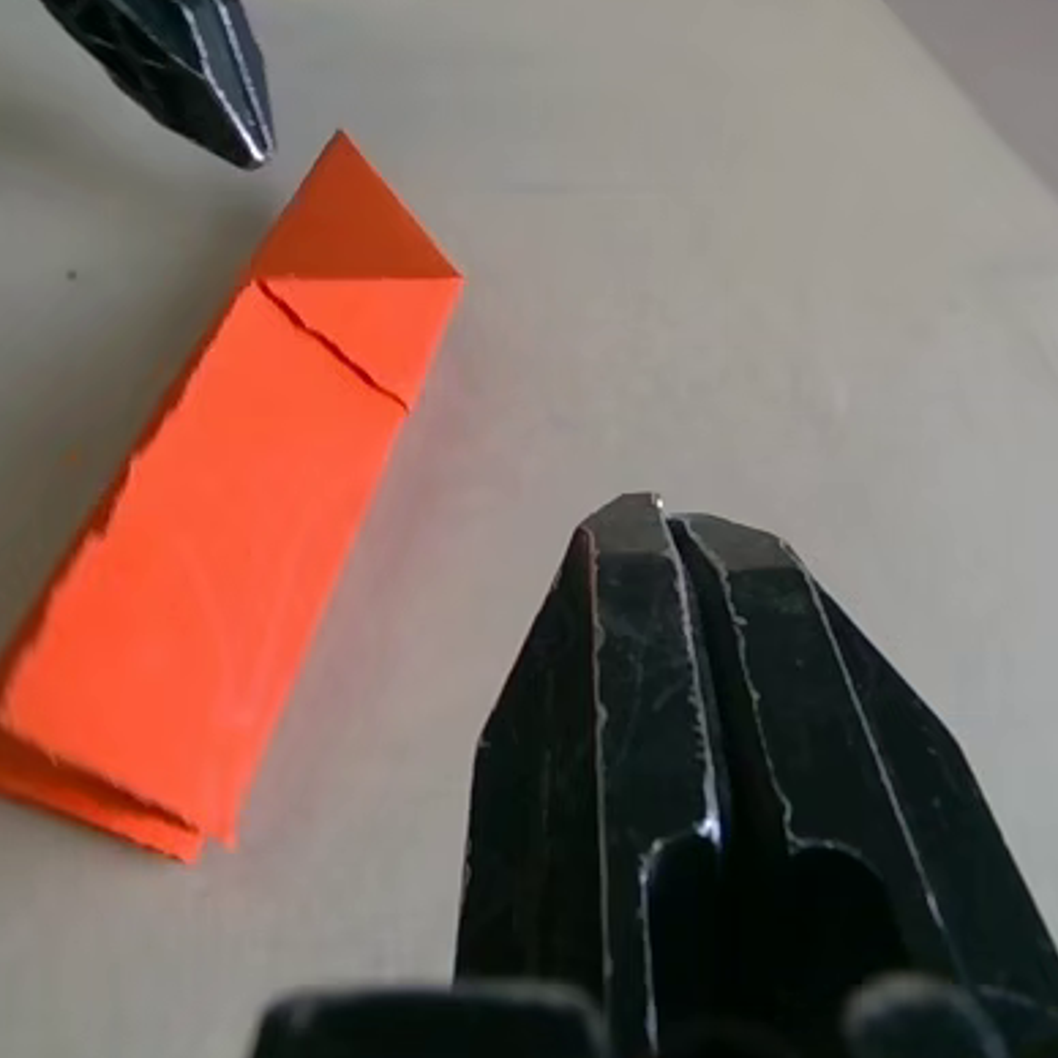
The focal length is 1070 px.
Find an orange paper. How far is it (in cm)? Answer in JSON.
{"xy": [129, 704], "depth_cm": 14.0}
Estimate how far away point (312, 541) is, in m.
0.17
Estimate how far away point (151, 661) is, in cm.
14.4
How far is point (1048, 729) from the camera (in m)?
0.20
